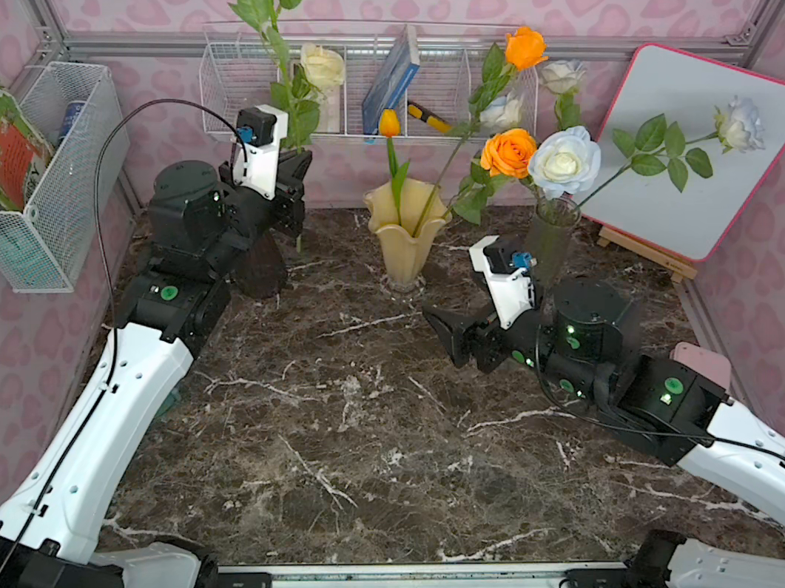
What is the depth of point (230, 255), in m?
0.561
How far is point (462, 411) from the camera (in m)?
0.929
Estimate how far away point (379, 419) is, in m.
0.918
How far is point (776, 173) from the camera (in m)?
0.941
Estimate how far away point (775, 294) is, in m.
0.954
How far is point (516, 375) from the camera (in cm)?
96.9
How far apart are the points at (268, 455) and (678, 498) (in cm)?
63.1
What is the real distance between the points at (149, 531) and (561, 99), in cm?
92.3
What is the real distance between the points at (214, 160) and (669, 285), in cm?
96.2
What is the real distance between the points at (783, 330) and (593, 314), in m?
0.688
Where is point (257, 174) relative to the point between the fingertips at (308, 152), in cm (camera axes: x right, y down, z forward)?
-4.3, 3.9, -8.9
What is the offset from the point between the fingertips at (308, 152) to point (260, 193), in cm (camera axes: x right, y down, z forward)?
-4.2, 5.8, -8.1
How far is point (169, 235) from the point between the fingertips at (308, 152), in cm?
23.1
